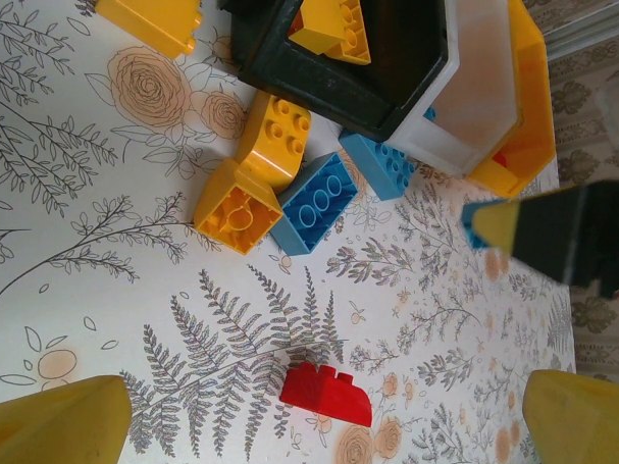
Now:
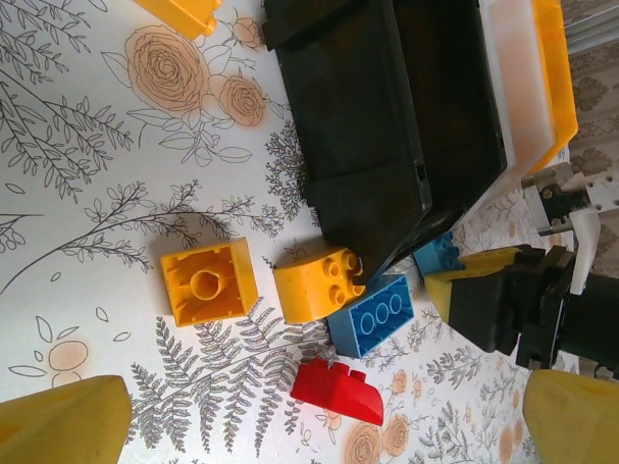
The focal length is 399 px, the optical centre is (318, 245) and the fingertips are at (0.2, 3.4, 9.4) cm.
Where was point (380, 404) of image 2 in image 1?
[369, 405]
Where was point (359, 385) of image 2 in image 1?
[346, 387]
